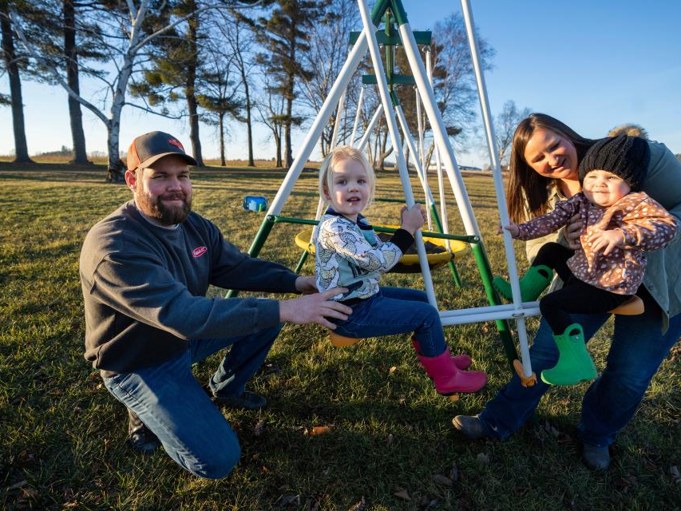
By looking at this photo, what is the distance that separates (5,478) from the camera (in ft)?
6.90

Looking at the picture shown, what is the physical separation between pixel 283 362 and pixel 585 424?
221 centimetres

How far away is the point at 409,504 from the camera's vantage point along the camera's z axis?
205 centimetres

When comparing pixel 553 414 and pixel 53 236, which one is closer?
pixel 553 414

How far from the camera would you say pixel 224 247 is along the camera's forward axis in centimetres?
265

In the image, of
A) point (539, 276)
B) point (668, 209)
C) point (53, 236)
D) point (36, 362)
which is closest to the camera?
point (668, 209)

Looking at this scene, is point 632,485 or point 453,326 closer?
point 632,485

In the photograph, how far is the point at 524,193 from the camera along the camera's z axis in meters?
2.56

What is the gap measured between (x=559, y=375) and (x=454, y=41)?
25.3 meters

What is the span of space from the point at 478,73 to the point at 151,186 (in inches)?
74.4

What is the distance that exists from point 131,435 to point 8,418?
849 millimetres

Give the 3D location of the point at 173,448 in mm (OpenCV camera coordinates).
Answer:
(-886, 1025, 2075)

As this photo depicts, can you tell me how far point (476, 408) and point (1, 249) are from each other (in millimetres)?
6915

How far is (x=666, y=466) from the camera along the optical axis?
7.65 ft

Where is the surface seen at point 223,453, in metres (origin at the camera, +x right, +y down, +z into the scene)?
(-0.61, 1.04, 2.05)

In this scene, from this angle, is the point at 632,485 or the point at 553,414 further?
the point at 553,414

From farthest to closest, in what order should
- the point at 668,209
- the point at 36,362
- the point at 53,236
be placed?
the point at 53,236 → the point at 36,362 → the point at 668,209

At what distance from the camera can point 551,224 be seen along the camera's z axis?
226 centimetres

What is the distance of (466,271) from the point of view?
5.81 metres

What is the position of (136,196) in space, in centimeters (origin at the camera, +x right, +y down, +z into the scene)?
(-117, -34, 225)

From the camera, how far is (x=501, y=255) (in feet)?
22.3

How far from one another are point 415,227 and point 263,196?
466 inches

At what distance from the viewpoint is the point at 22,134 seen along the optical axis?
76.3ft
